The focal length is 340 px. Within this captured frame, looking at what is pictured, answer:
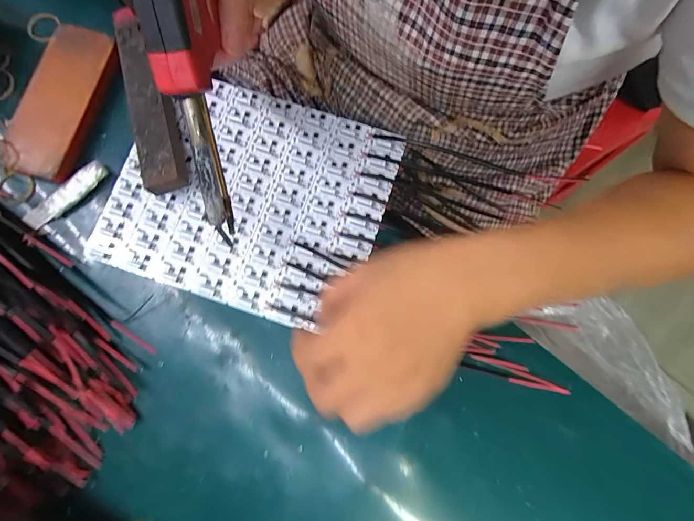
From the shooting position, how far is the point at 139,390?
0.951 ft

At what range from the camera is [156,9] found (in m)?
0.190

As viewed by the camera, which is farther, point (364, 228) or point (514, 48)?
point (364, 228)

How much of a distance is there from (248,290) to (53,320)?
0.158 meters

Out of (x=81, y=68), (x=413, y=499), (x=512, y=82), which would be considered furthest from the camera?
(x=81, y=68)

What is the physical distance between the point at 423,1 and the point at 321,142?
137mm

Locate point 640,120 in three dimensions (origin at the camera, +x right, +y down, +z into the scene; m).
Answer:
(0.497, -0.236, 0.581)

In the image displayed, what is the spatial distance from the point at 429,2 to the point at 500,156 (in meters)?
0.196

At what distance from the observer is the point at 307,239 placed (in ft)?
1.018

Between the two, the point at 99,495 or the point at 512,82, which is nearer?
the point at 512,82

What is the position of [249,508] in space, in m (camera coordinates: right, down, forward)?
(-0.078, 0.197, 0.275)

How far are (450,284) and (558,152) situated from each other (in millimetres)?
305

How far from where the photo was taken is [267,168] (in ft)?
1.056

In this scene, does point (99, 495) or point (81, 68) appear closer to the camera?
point (99, 495)

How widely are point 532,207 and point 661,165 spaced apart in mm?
163

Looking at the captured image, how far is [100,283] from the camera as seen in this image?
0.308 m

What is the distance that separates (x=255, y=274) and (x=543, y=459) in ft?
0.940

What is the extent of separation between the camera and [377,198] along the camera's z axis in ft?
1.042

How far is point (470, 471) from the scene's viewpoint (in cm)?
27.8

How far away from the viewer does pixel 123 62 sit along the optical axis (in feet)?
1.032

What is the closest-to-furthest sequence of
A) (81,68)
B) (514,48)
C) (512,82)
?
1. (514,48)
2. (512,82)
3. (81,68)

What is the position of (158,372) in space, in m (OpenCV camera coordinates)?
(-0.160, 0.095, 0.293)

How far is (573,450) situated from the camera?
28.1 centimetres
